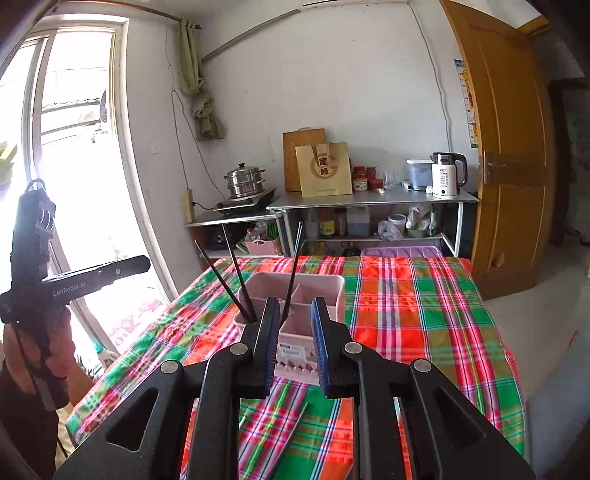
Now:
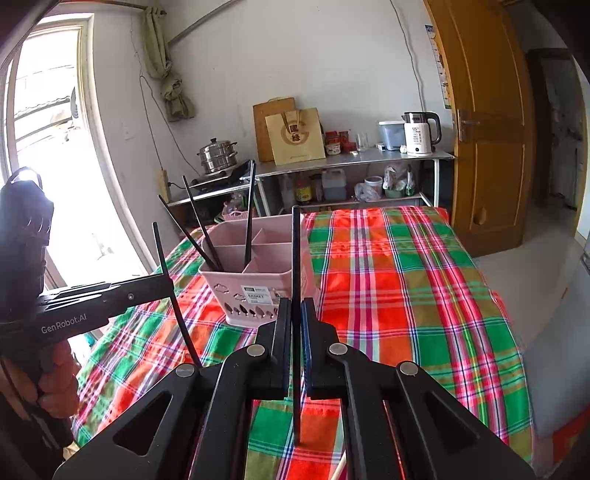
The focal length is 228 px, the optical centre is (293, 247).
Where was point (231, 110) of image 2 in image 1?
[261, 136]
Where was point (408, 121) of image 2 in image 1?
[436, 162]
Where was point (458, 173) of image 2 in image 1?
[480, 216]
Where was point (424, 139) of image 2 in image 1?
[451, 181]
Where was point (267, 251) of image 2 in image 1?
[305, 312]
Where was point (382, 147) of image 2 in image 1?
[408, 185]
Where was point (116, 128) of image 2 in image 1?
[145, 141]
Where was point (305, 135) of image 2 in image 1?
[334, 169]
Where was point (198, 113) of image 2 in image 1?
[227, 134]
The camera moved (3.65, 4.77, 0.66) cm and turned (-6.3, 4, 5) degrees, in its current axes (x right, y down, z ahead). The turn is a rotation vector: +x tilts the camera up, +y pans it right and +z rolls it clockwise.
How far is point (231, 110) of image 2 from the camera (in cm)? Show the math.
In image 1: (261, 136)
Lens distortion: too large to triangulate
Estimated depth ≈ 144.6 cm
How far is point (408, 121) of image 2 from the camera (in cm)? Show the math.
In image 1: (436, 162)
Lens distortion: too large to triangulate
Estimated depth ≈ 94.2 cm
